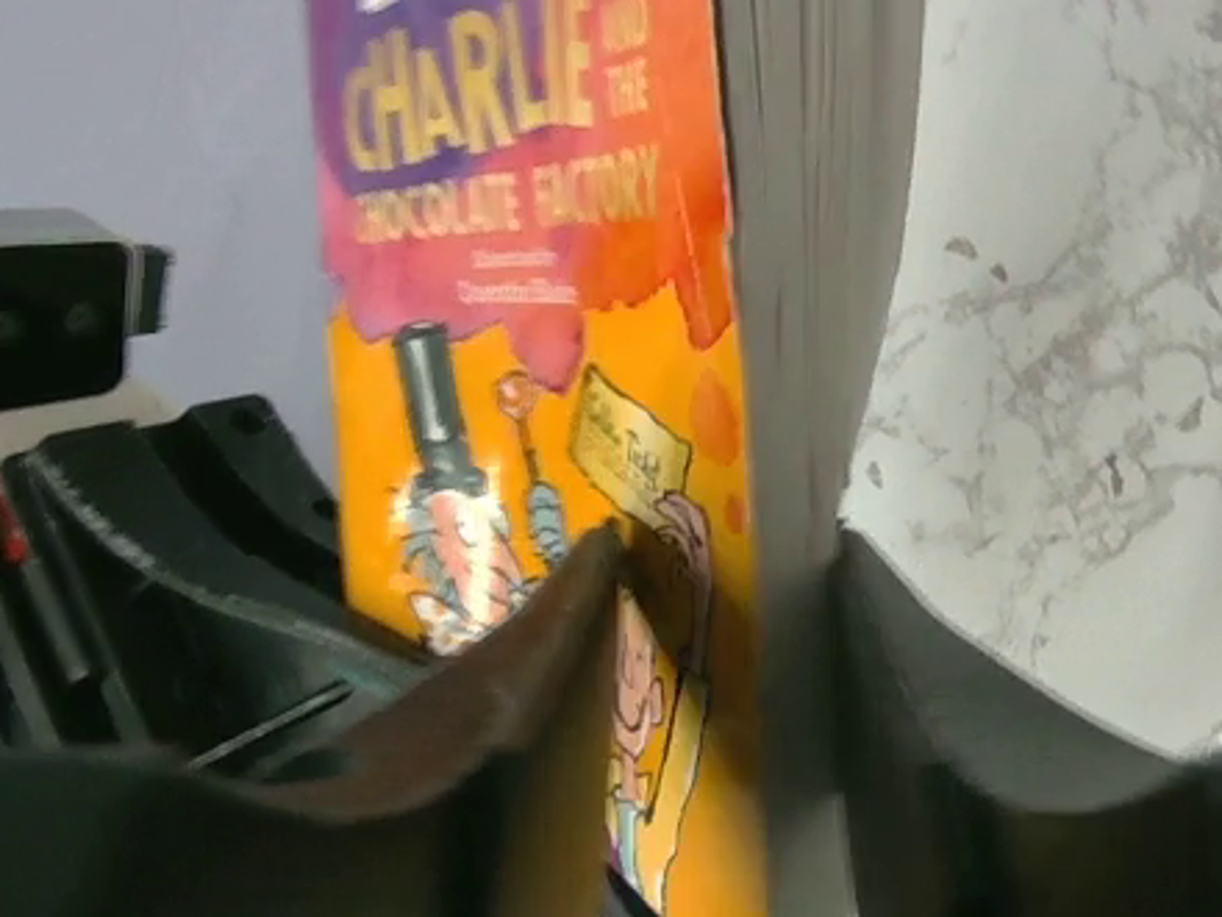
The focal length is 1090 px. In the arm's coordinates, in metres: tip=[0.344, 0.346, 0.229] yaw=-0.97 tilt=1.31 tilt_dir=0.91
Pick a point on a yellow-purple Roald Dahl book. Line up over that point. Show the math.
Yellow-purple Roald Dahl book: pixel (537, 387)
Where the gripper would land: (725, 554)
Offset right in the image ≈ -0.024 m
Offset up in the image ≈ 0.027 m
Image right, in the arm's axes = (cos(yaw), sin(yaw)) = (cos(-0.97), sin(-0.97)) = (0.565, -0.825)
Image up, in the arm's axes = (-sin(yaw), cos(yaw)) = (0.825, 0.565)
Move = offset right × image right + offset up × image up = -0.024 × (0.565, -0.825) + 0.027 × (0.825, 0.565) = (0.009, 0.035) m
New position = tip + move = (0.344, 0.346) + (0.009, 0.035) = (0.353, 0.381) m
Distance to move = √(0.009² + 0.035²) = 0.036 m
Lined up before moving (within 0.02 m)? 0.036 ≥ 0.02, so no
